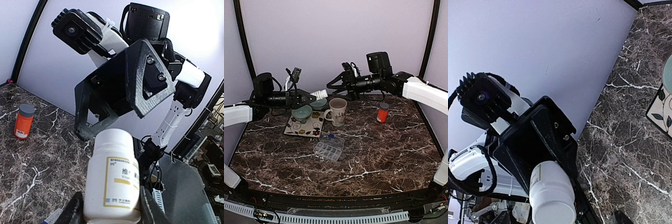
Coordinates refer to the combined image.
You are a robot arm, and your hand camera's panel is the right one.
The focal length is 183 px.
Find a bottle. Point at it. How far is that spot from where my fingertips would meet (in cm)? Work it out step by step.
Where the fingertips would meet: at (561, 220), depth ≈ 9.4 cm
Bottle: at (551, 197), depth ≈ 10.8 cm
Forward = object depth - fingertip depth = 10.8 - 9.4 = 1.4 cm
Right of the fingertips ≈ -0.6 cm
Down from the fingertips ≈ -0.9 cm
Straight-line distance = √(forward² + right² + down²) = √(1.4² + (-0.6)² + (-0.9)²) = 1.8 cm
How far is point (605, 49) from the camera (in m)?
0.647
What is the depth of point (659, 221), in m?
0.326
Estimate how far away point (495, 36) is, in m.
0.532
